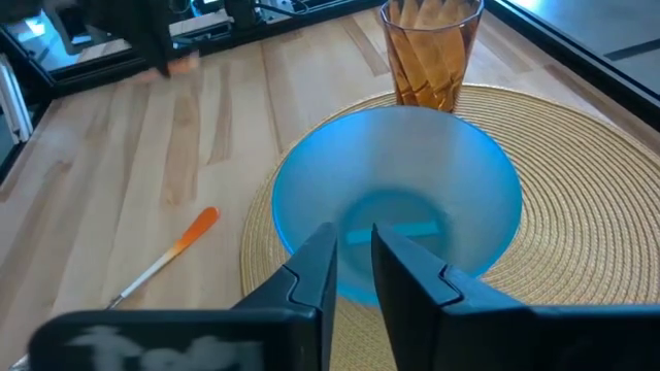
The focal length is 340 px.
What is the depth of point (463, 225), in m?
0.273
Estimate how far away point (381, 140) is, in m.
0.306
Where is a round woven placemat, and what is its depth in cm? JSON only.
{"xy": [579, 259], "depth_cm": 24.8}
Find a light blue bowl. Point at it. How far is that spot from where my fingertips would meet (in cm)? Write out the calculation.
Where the fingertips would meet: pixel (361, 241), depth ≈ 10.9 cm
Light blue bowl: pixel (399, 166), depth ≈ 31.3 cm
Ahead = object depth − fingertip depth = 31.3 − 10.9 = 20.4 cm
Right of the fingertips ≈ 5.5 cm
Down from the fingertips ≈ -3.5 cm
Total distance = √(ahead² + right² + down²) = √(20.4² + 5.5² + (-3.5)²) = 21.4 cm
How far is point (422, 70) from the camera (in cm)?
30.6
